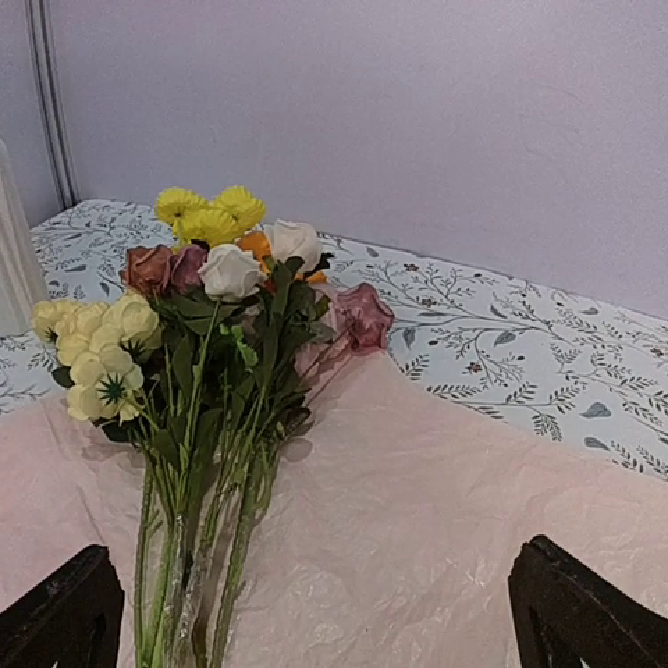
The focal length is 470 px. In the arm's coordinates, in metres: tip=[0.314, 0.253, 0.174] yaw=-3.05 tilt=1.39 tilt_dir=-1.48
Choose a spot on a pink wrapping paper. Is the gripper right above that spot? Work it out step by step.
Pink wrapping paper: at (411, 497)
Going straight down, the gripper lands: below the image
Error right in the image ≈ 0.061 m
Error up in the image ≈ 0.129 m
Image right, in the arm's axes = (cos(yaw), sin(yaw)) = (cos(-3.05), sin(-3.05)) = (-0.996, -0.091)
Image up, in the arm's axes = (-sin(yaw), cos(yaw)) = (0.091, -0.996)
Move = error right · image right + error up · image up = 0.061 · (-0.996, -0.091) + 0.129 · (0.091, -0.996) = (-0.049, -0.134) m
Target = tip + move = (0.314, 0.253) + (-0.049, -0.134) = (0.265, 0.119) m
Length of the move = √((-0.049)² + (-0.134)²) = 0.143 m
Lined up (within 0.02 m)? 0.143 ≥ 0.02, so no
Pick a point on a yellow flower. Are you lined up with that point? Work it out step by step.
Yellow flower: at (176, 202)
Going straight down, the gripper lands: below the image
Error right in the image ≈ -0.127 m
Error up in the image ≈ 0.381 m
Image right, in the arm's axes = (cos(yaw), sin(yaw)) = (cos(-3.05), sin(-3.05)) = (-0.996, -0.091)
Image up, in the arm's axes = (-sin(yaw), cos(yaw)) = (0.091, -0.996)
Move = error right · image right + error up · image up = -0.127 · (-0.996, -0.091) + 0.381 · (0.091, -0.996) = (0.161, -0.368) m
Target = tip + move = (0.314, 0.253) + (0.161, -0.368) = (0.475, -0.115) m
Length of the move = √(0.161² + (-0.368)²) = 0.402 m
Lined up (within 0.02 m)? 0.402 ≥ 0.02, so no
